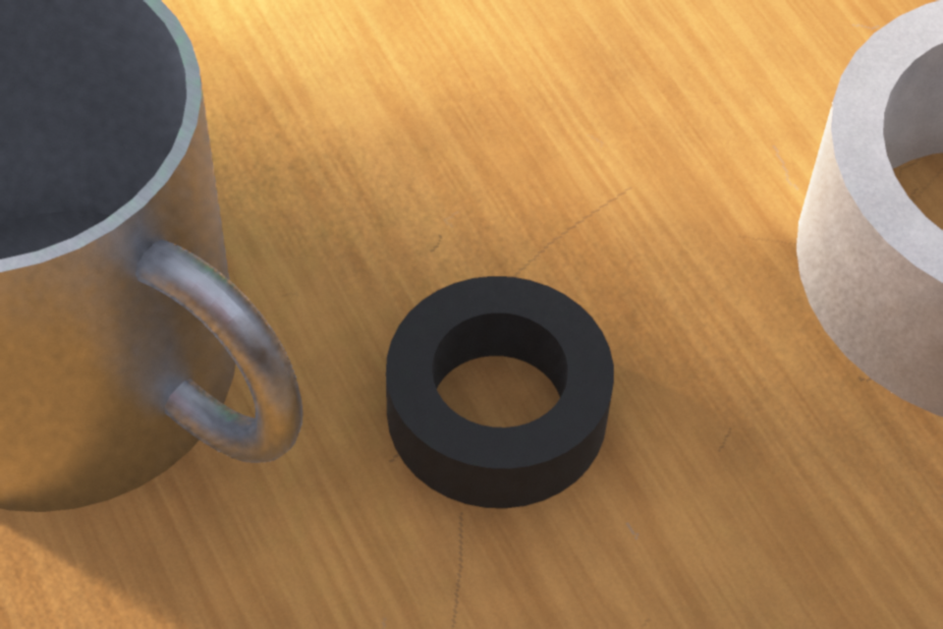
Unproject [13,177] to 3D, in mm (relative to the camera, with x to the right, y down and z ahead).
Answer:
(-114, -34, 462)

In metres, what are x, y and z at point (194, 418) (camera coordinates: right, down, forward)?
(-0.063, 0.023, 0.417)

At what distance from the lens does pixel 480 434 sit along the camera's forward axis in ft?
1.394

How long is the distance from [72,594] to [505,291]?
0.124 metres

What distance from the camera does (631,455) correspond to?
0.445 metres

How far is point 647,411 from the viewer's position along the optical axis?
1.483ft

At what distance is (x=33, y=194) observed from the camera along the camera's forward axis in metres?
0.470

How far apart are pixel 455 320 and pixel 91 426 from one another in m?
0.090

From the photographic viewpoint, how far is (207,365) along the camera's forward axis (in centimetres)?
42.9

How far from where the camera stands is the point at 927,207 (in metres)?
0.490

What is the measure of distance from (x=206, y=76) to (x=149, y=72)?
0.094 meters

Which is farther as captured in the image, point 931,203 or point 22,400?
point 931,203

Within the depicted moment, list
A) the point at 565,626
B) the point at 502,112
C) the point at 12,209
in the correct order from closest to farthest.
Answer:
the point at 565,626
the point at 12,209
the point at 502,112

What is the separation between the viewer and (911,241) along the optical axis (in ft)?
1.388

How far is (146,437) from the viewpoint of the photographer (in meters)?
0.423

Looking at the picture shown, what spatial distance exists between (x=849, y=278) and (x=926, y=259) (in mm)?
28

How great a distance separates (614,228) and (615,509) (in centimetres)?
8.3

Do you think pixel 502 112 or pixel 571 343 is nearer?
pixel 571 343

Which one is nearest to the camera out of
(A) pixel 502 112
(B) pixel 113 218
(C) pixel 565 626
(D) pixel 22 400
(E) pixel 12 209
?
(B) pixel 113 218

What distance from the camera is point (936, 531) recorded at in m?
0.435

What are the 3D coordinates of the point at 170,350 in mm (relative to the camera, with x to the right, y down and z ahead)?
(-66, 8, 407)

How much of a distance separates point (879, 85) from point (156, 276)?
18.6 centimetres

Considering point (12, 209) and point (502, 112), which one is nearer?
point (12, 209)
